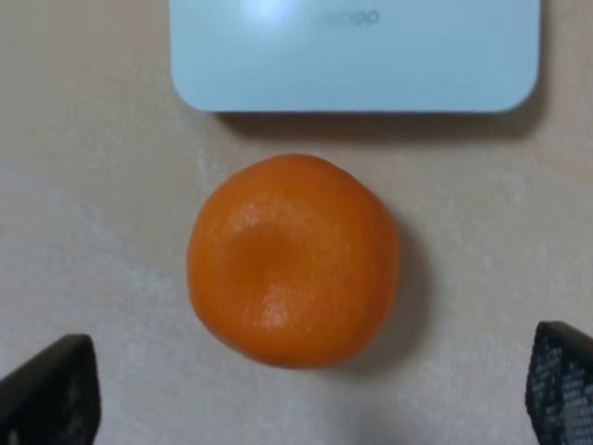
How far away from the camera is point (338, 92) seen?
0.649 feet

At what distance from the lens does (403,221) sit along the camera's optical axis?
0.760 ft

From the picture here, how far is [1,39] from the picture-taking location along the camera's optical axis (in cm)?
24.0

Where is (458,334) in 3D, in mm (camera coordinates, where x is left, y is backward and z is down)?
(-66, -234, 46)

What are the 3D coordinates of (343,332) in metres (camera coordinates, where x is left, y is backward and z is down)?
(-0.014, -0.177, 0.034)

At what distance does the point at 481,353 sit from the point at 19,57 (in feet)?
0.750

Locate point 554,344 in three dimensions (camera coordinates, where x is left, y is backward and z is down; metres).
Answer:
(-0.048, -0.106, 0.023)

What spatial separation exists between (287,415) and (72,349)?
0.519 ft

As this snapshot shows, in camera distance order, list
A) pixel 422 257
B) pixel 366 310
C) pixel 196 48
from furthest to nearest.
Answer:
pixel 422 257, pixel 196 48, pixel 366 310

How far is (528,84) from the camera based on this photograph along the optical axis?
0.198 meters

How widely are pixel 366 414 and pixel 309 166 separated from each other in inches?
4.56

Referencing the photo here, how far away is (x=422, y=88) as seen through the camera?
19.7 centimetres

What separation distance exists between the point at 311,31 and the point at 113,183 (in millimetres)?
106

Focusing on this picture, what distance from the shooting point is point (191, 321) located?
24.3 cm

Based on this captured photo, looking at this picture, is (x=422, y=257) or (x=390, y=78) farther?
(x=422, y=257)

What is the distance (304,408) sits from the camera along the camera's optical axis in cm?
24.2

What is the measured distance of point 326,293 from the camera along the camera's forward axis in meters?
0.175

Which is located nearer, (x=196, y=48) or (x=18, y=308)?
(x=196, y=48)

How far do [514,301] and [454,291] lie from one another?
24 millimetres

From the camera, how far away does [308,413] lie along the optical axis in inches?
9.54

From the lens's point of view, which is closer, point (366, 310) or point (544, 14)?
point (366, 310)

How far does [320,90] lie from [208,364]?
4.95 inches

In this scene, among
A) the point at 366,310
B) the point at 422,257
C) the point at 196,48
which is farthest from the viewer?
the point at 422,257
